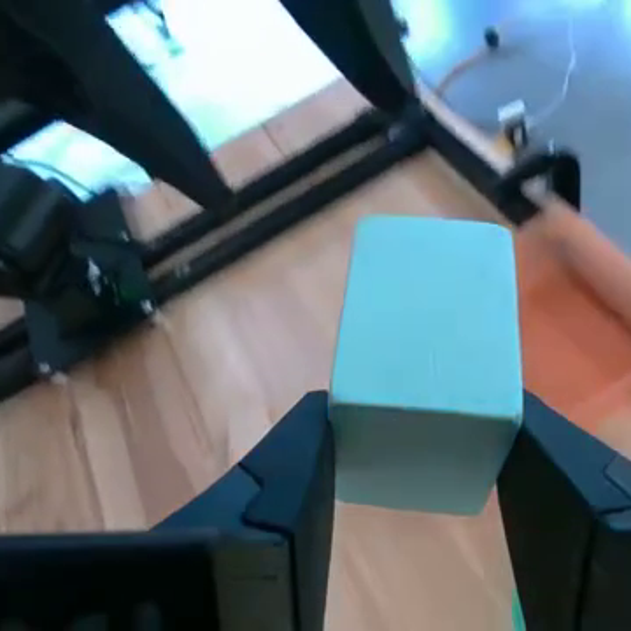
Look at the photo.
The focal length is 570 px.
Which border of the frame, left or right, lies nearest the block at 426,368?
Right
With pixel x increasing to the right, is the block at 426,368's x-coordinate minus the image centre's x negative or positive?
Positive
